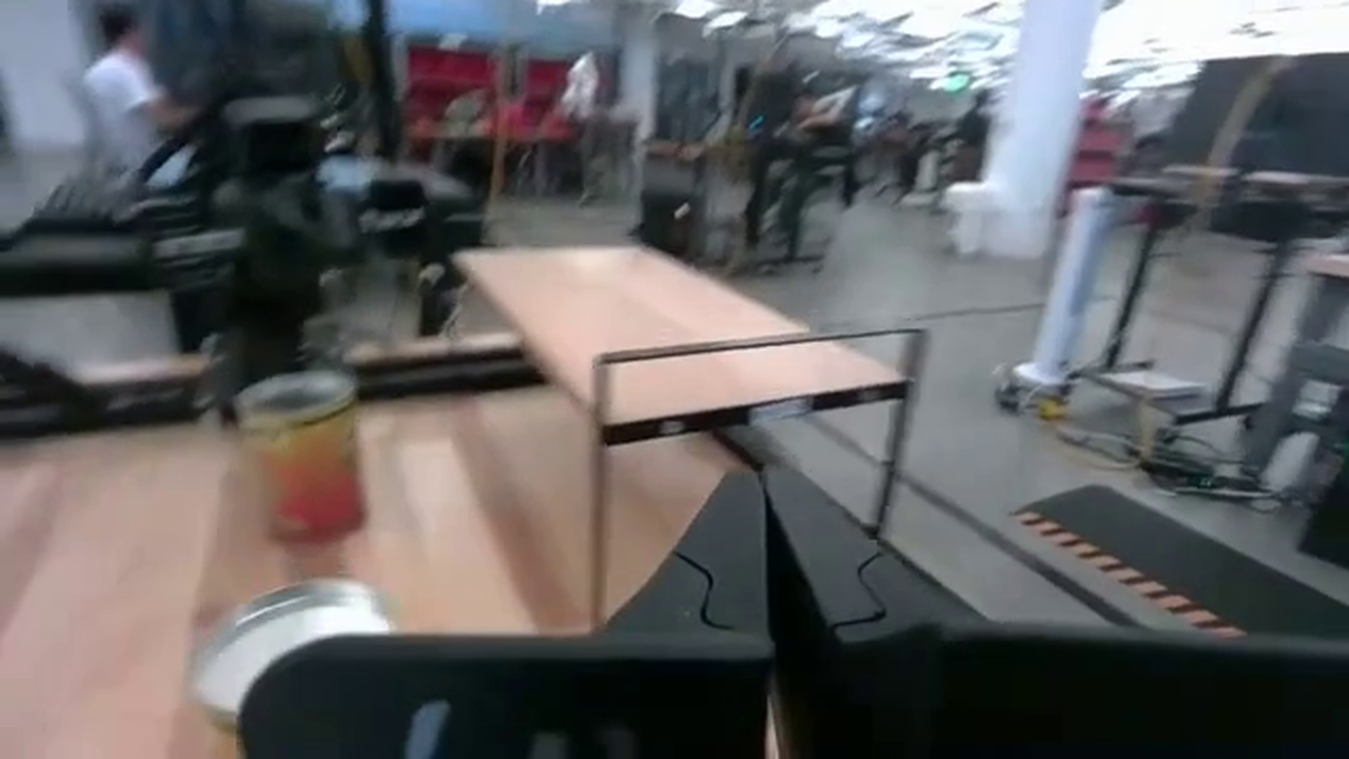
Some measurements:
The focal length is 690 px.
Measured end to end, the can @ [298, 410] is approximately 4 inches.
